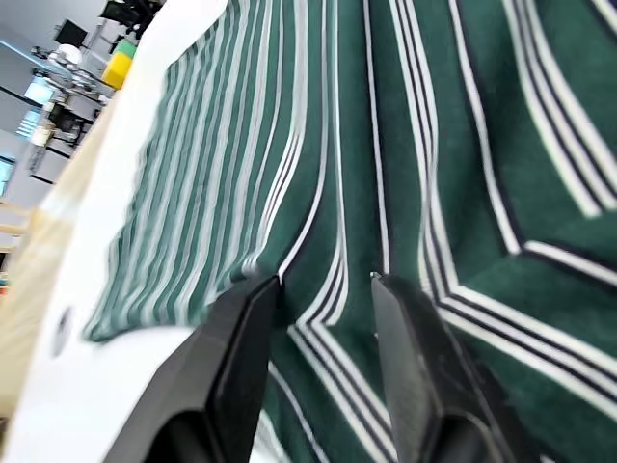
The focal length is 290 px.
1. distance the spot at pixel (163, 389) and the spot at pixel (579, 105)
[A] 0.280 metres [B] 0.128 metres
B
2. Compared with the spot at pixel (163, 389), is the spot at pixel (358, 434) closer to the camera?
[A] Yes [B] No
B
3. Depth reading at the spot at pixel (579, 105)?
[A] 0.083 metres [B] 0.046 metres [C] 0.268 metres [D] 0.149 metres
A
4. Give me the direct distance from the spot at pixel (233, 240) to the spot at pixel (453, 216).
[A] 0.112 metres [B] 0.055 metres [C] 0.231 metres [D] 0.027 metres
A
5. dist the spot at pixel (588, 319) to the spot at pixel (144, 161)?
[A] 0.376 metres [B] 0.562 metres
A
6. How much farther off is the spot at pixel (144, 161) than the spot at pixel (588, 319)?
[A] 0.439 metres [B] 0.257 metres [C] 1.277 metres [D] 0.748 metres
B
